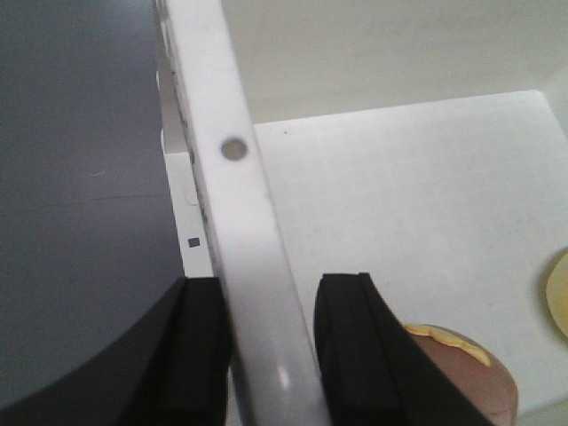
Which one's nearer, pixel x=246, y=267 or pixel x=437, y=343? Pixel x=246, y=267
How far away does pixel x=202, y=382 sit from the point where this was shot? 2.9 inches
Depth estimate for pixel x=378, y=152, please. 14.5 inches
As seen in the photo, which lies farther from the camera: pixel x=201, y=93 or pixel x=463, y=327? Pixel x=463, y=327
